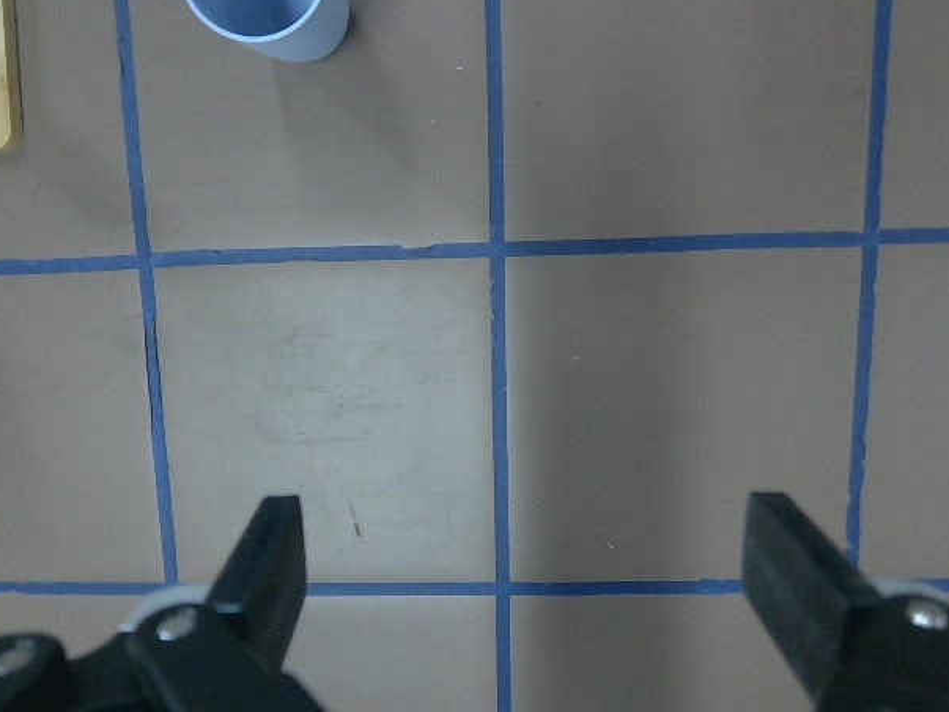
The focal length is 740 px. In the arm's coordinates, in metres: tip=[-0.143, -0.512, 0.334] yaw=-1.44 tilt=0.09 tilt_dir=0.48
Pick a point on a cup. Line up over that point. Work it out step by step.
Cup: pixel (276, 3)
Going straight down, the gripper lands at: (514, 329)
Gap right in the picture ≈ -0.148 m
Gap up in the picture ≈ 0.209 m
Picture right, in the arm's axes = (cos(yaw), sin(yaw)) = (cos(-1.44), sin(-1.44)) = (0.130, -0.991)
Picture up, in the arm's axes = (-sin(yaw), cos(yaw)) = (0.991, 0.130)
Move = gap right * picture right + gap up * picture up = -0.148 * (0.130, -0.991) + 0.209 * (0.991, 0.130) = (0.188, 0.174) m
New position = tip + move = (-0.143, -0.512) + (0.188, 0.174) = (0.045, -0.338) m
Length of the move = sqrt(0.188^2 + 0.174^2) = 0.256 m
Lined up already (within 0.02 m)? 0.256 >= 0.02, so no
